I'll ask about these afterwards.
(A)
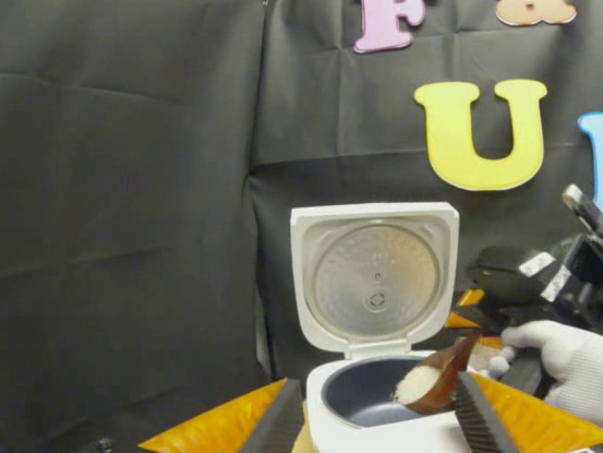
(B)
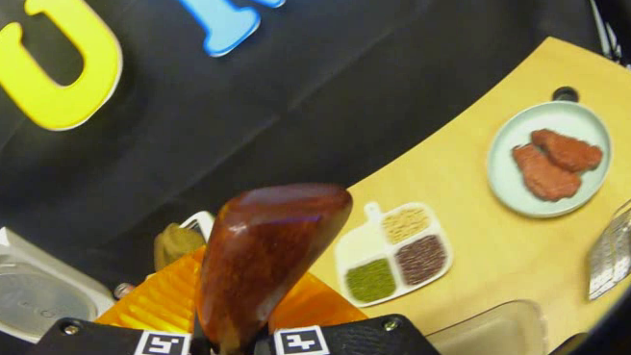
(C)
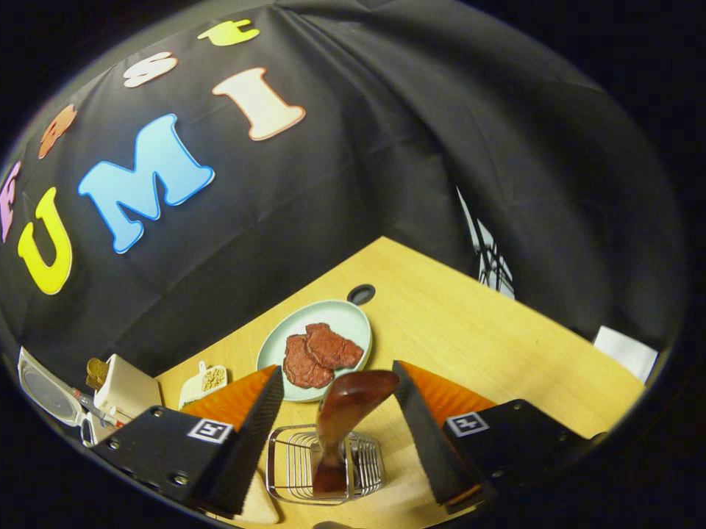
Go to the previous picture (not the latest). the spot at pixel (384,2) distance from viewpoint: 499 millimeters
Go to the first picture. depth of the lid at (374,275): 512 millimeters
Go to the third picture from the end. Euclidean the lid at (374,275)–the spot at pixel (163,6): 997 millimeters
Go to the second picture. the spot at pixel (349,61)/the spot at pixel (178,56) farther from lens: the spot at pixel (349,61)
